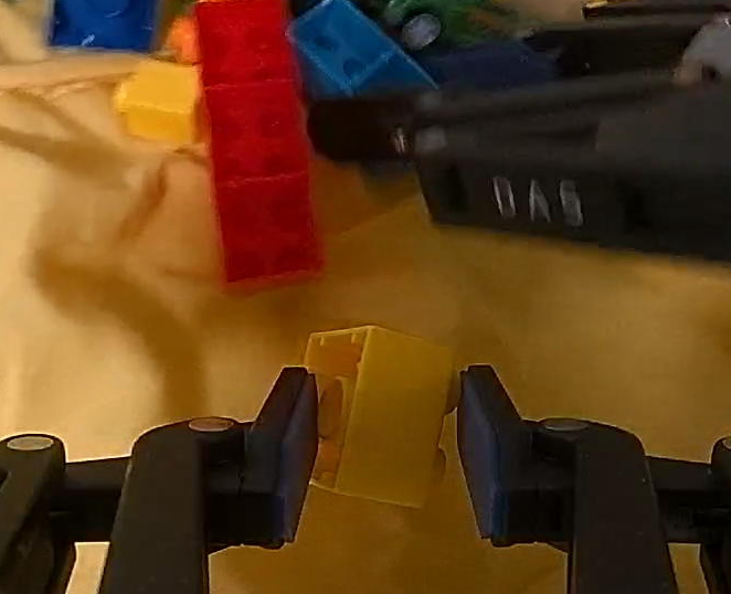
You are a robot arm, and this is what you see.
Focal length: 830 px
Q1. Compared with the spot at (32, 404), is the spot at (525, 76) closer to the camera?
A1. No.

Q2. Which is the closer of the two, the spot at (324, 198) or the spot at (346, 389)?
A2. spot at (346, 389)

Q3. Camera-to-spot at (110, 316) range (millimetres)? Leave out the unit.
A3. 175

Q4. What's farther from the viewpoint: the spot at (161, 93) or the spot at (82, 436)?
A4. spot at (161, 93)

Q5. How far do you reckon the spot at (82, 436) is from the spot at (525, 76) (millimetres)? Leave out the unit.
A5. 145

Q6. I want to know how far the spot at (110, 316) is from the spot at (324, 198). Answer in millimetres. Leave out the unit.
A6. 72

